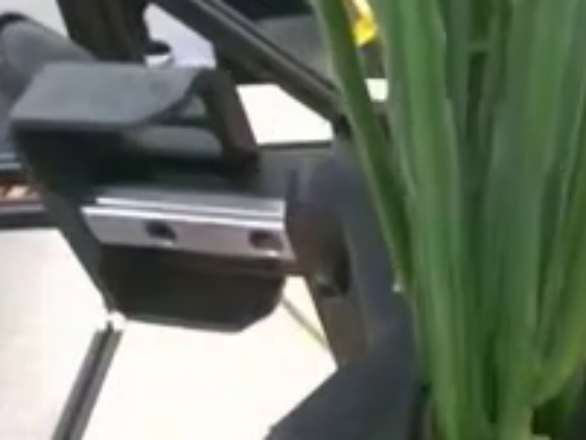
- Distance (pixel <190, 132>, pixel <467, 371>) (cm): 8
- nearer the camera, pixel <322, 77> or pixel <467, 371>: pixel <467, 371>
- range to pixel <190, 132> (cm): 16
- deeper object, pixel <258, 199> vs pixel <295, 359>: pixel <295, 359>
